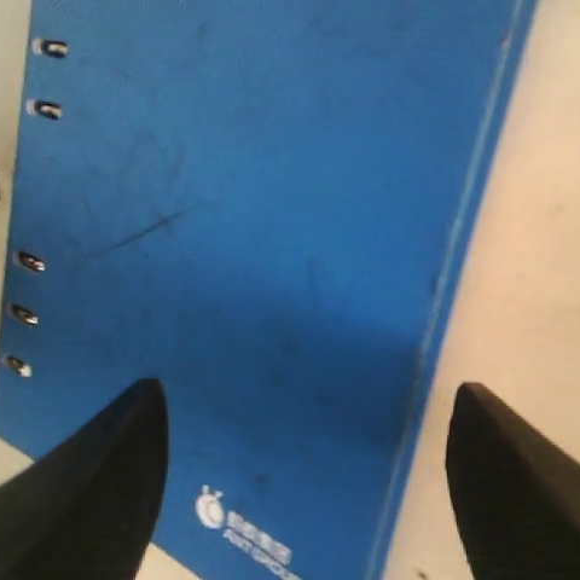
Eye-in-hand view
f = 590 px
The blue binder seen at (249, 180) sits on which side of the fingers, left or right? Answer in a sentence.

The blue binder is positioned to the gripper's left.

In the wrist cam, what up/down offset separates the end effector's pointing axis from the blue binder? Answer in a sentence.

In the gripper's frame, the blue binder sits relative to its pointing line, up or down, at 1.6in up.

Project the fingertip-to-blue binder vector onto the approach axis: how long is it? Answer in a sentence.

The approach-axis offset between the TCP and the blue binder is 1.9in.

